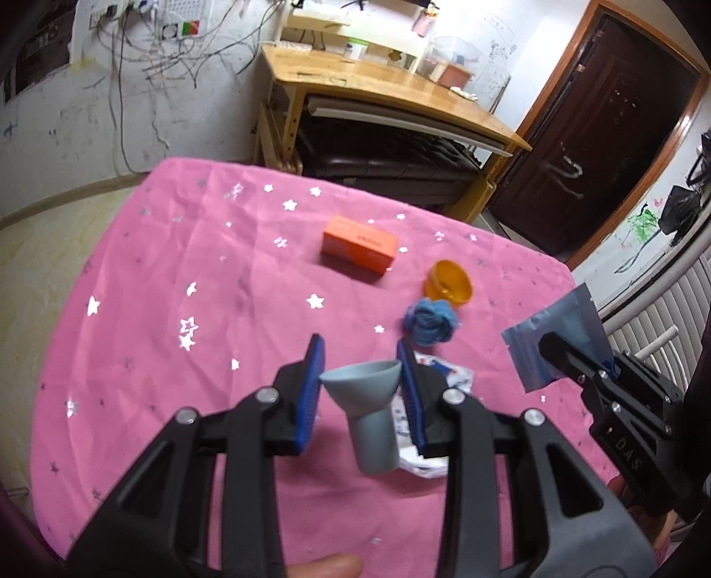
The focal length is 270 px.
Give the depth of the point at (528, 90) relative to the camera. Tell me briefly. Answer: Approximately 124.3cm.
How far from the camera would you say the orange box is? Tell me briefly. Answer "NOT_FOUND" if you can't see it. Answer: Roughly 20.0cm from the viewpoint.
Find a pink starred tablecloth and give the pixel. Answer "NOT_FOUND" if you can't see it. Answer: (177, 276)
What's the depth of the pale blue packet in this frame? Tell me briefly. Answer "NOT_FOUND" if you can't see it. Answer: It's roughly 12.6cm from the lens.
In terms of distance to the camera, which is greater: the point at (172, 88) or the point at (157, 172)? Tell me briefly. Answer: Probably the point at (172, 88).
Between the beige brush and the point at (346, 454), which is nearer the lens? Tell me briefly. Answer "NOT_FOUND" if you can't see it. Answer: NOT_FOUND
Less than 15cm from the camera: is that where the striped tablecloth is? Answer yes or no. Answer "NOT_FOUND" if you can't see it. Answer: NOT_FOUND
